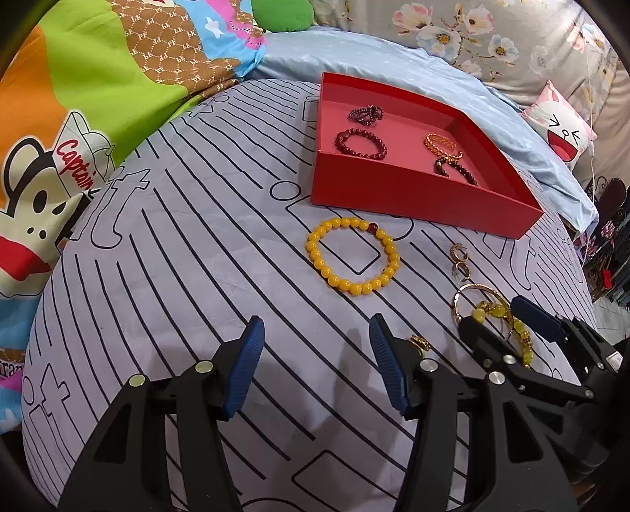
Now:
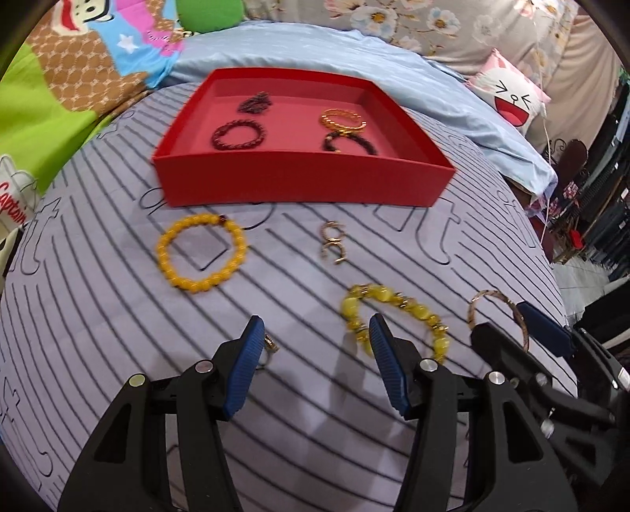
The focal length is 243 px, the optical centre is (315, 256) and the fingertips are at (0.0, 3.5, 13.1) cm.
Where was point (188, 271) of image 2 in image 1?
[346, 273]
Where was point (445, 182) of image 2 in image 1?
[534, 221]
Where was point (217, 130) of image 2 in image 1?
[340, 136]
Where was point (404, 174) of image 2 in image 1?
[504, 209]
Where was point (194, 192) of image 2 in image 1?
[341, 193]
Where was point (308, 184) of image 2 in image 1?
[435, 206]
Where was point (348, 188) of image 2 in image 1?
[464, 215]
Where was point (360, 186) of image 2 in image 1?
[473, 214]
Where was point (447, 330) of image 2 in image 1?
[531, 344]
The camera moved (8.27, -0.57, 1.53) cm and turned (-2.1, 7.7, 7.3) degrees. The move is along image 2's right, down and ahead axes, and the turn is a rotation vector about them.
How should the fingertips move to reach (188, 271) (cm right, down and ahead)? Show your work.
In image 1: (346, 273)
Lens distortion: too large to triangulate
Estimated depth ≈ 14.5 cm
Right of the camera ≈ -8.4 cm
Down from the camera ≈ 1.0 cm
Offset = (right, down, depth) − fingertips = (-8.4, 1.0, 14.5) − (0.0, 3.5, 13.1) = (-8.4, -2.5, 1.4) cm
If I closed now, would that point be between the fingertips? no
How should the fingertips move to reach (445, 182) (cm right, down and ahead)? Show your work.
In image 1: (534, 221)
Lens distortion: too large to triangulate
Estimated depth ≈ 18.7 cm
Right of the camera ≈ 11.6 cm
Down from the camera ≈ -6.5 cm
Offset = (right, down, depth) − fingertips = (11.6, -6.5, 18.7) − (0.0, 3.5, 13.1) = (11.6, -10.0, 5.6) cm
If I closed now, would that point be between the fingertips? no
